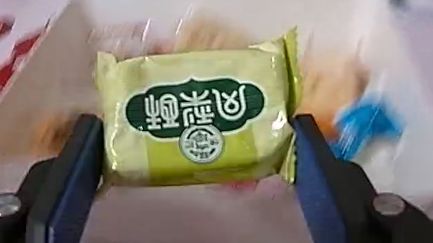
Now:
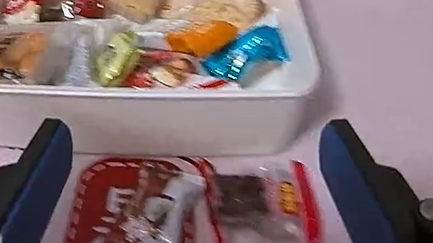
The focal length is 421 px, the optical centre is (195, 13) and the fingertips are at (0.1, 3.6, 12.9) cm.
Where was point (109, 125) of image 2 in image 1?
[198, 214]
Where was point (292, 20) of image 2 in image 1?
[406, 92]
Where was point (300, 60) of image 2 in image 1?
[420, 140]
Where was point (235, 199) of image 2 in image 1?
out of view
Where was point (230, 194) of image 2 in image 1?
out of view
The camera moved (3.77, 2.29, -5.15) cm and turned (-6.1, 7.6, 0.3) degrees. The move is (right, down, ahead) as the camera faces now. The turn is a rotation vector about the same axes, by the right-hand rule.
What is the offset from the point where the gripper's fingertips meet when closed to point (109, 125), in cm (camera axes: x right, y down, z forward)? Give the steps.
Match in image 1: (198, 214)
Lens distortion: too large to triangulate
Depth by eye: about 29.7 cm
Right of the camera: about -6.3 cm
Down from the camera: about 8.3 cm
From the fingertips = (right, down, depth) - fingertips = (-6.3, 8.3, 29.7) - (0.1, 3.6, 12.9) = (-6.4, 4.7, 16.8) cm
Between the fingers? no
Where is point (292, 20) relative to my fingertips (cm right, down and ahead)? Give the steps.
Match in image 1: (406, 92)
Lens distortion: too large to triangulate
Depth by eye: about 35.0 cm
Right of the camera = (x - centre x) * depth / focal length = (292 - 195) * 35.0 / 421 = 8.1 cm
Down from the camera = (y - centre y) * depth / focal length = (20 - 13) * 35.0 / 421 = 0.6 cm
From the fingertips = (right, down, depth) - fingertips = (8.1, 0.6, 35.0) - (0.1, 3.6, 12.9) = (8.0, -3.0, 22.1) cm
Between the fingers? no
